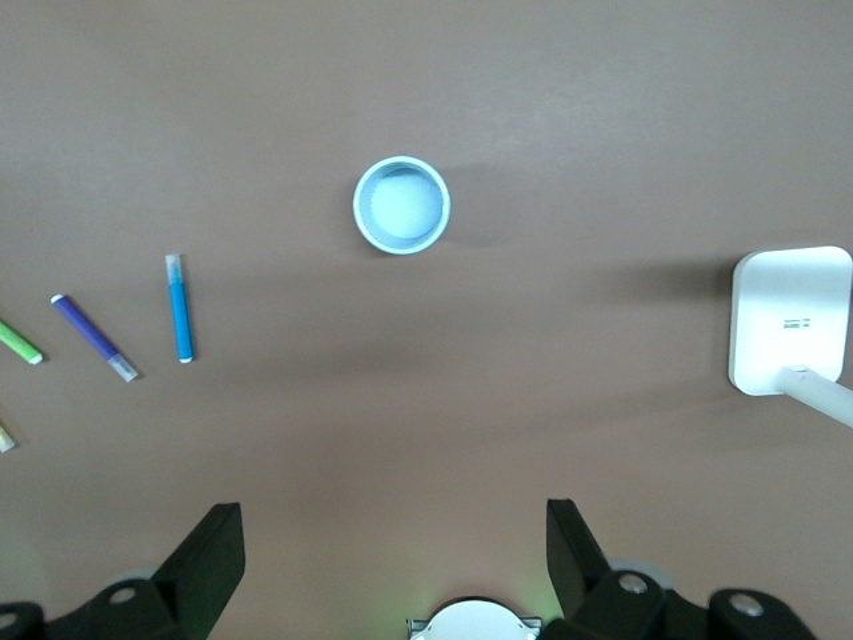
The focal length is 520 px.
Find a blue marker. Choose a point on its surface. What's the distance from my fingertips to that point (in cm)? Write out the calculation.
Where the fingertips would meet: at (395, 509), depth ~ 16.4 cm
Blue marker: at (173, 260), depth ~ 60.1 cm
Ahead = object depth - fingertip depth = 60.1 - 16.4 = 43.7 cm
Right of the fingertips ~ -28.9 cm
Down from the fingertips ~ -13.2 cm
Distance = sqrt(ahead**2 + right**2 + down**2) = sqrt(43.7**2 + (-28.9)**2 + (-13.2)**2) = 54.0 cm
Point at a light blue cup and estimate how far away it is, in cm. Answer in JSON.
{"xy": [401, 200], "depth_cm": 56.5}
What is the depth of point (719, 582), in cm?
68.4
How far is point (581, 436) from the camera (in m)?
0.638
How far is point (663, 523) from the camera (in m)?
0.665
